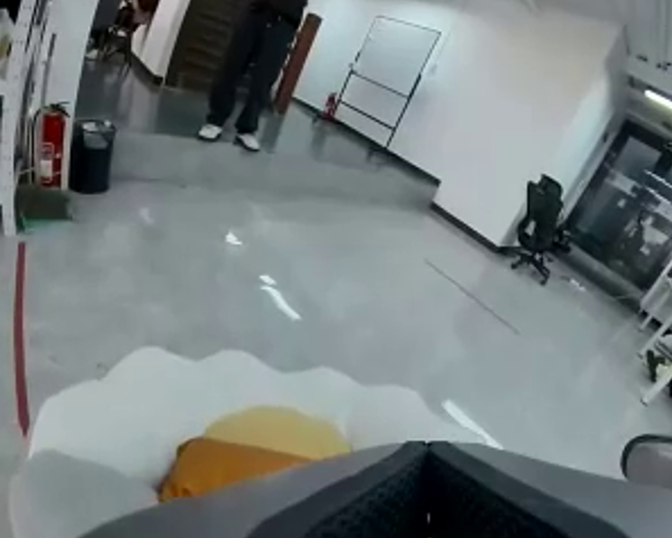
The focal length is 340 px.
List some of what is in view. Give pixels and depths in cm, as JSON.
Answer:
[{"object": "person", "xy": [274, 16], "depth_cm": 188.6}, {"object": "pillow", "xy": [243, 450], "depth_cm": 56.1}]

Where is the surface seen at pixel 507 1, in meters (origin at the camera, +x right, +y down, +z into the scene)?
(1.775, -3.130, 2.987)

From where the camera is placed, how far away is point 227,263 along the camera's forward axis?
1.635m

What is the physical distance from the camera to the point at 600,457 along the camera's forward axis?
46.11 inches

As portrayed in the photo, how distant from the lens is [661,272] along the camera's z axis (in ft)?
11.802

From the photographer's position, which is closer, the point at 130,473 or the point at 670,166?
the point at 130,473

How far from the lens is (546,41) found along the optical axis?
2.763 metres

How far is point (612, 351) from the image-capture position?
2249 millimetres

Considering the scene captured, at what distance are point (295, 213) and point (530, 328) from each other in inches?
72.99

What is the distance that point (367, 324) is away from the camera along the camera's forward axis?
62.85 inches

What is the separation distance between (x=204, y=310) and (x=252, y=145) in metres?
1.382

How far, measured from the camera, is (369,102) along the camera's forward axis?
168.59 inches

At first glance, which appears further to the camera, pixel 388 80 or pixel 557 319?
pixel 388 80

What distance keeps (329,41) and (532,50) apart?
3.130 meters

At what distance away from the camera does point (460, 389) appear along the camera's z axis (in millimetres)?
1379

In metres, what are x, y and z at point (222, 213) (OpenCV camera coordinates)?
(-0.669, -0.323, 2.034)

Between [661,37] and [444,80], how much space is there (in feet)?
7.890

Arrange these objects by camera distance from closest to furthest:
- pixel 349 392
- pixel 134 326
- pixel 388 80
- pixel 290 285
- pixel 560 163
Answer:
pixel 349 392 → pixel 134 326 → pixel 290 285 → pixel 560 163 → pixel 388 80
